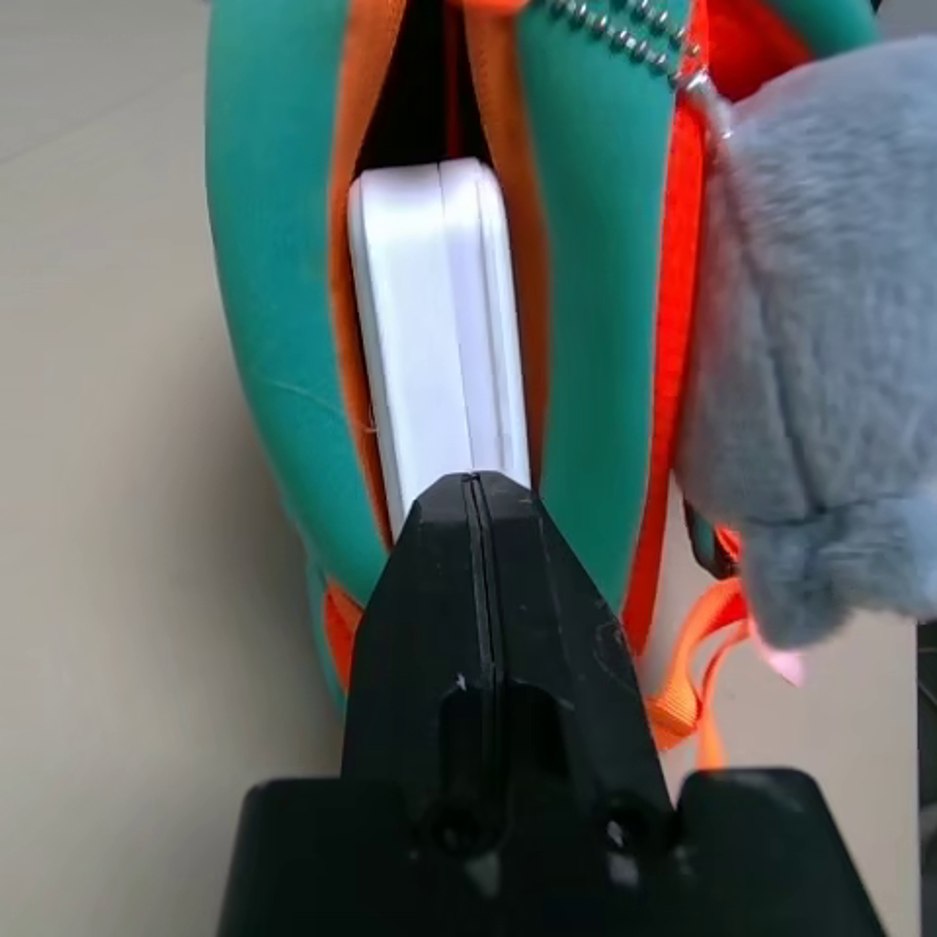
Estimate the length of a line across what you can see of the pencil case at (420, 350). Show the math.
Actual size ≈ 2.9 cm
Endpoints: (365, 357), (518, 338)
Size in pixels = √((518 - 365)² + (357 - 338)²) = 154 px
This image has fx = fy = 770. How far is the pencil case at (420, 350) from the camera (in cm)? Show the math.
Depth = focal length × actual size / size in pixels = 770 × 2.9 / 154 = 14.5 cm
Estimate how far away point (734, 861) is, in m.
0.058
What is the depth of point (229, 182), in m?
0.137
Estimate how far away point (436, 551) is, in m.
0.096
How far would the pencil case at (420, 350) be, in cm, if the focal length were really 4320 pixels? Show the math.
Depth = focal length × actual size / size in pixels = 4320 × 2.9 / 154 = 81.4 cm
